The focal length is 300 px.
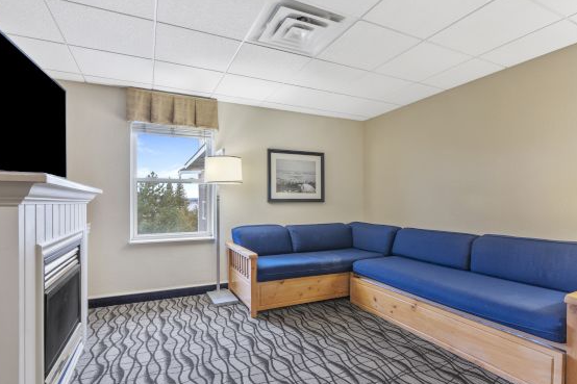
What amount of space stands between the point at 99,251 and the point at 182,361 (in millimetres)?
1754

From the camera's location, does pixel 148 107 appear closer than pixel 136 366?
No

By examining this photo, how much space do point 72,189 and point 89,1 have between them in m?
1.20

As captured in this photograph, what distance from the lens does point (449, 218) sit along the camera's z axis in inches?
132

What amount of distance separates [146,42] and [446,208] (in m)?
3.31

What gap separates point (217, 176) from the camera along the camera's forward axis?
3.26 m

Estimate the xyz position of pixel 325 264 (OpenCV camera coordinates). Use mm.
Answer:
(398, 780, 3237)

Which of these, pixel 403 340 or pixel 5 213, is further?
pixel 403 340

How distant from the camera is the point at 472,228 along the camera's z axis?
3.10m

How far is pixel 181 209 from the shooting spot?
371 cm

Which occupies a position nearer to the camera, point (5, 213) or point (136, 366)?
point (5, 213)

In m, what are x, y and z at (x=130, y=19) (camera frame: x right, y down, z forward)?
(-1.06, -1.17, 2.11)

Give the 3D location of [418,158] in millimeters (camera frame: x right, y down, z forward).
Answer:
(1610, -412, 3734)

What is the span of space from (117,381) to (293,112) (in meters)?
3.43

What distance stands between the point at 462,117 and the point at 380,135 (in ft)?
4.16

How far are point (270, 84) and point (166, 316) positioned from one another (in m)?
2.57

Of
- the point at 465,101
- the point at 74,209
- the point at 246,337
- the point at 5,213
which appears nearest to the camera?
the point at 5,213

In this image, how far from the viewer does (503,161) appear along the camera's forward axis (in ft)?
9.26

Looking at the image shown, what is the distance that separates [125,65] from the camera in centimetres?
279

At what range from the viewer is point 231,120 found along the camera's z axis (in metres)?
3.86

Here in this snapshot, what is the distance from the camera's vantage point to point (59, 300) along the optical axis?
5.83ft

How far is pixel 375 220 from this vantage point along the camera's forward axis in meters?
4.41

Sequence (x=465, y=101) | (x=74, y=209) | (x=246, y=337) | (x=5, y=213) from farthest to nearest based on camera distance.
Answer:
(x=465, y=101) > (x=246, y=337) > (x=74, y=209) > (x=5, y=213)
